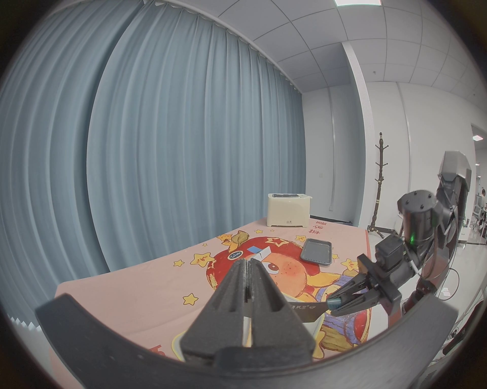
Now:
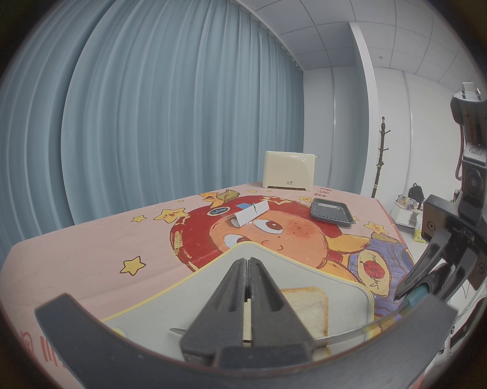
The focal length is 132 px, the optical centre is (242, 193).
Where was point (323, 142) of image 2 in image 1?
[324, 162]
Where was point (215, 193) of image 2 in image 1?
[230, 236]
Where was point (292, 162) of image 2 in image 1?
[290, 205]
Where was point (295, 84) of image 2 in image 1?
[295, 108]
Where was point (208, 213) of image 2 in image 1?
[228, 257]
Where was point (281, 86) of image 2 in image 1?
[282, 113]
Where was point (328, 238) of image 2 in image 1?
[308, 276]
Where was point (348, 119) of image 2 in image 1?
[347, 138]
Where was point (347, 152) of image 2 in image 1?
[348, 170]
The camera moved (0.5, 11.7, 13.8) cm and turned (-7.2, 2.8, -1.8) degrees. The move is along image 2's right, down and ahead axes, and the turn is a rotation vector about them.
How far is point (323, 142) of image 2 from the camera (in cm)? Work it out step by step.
In image 1: (324, 162)
Lens distortion: too large to triangulate
Depth ≈ 235.1 cm
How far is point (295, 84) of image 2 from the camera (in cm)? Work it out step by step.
In image 1: (295, 108)
Lens distortion: too large to triangulate
Depth ≈ 192.9 cm
